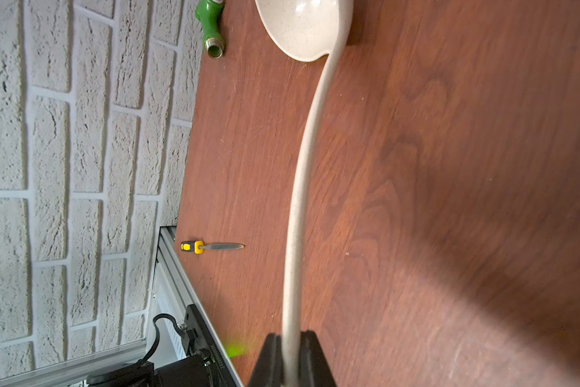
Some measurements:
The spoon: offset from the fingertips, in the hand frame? right 0.6cm / up 12.6cm / forward 17.2cm
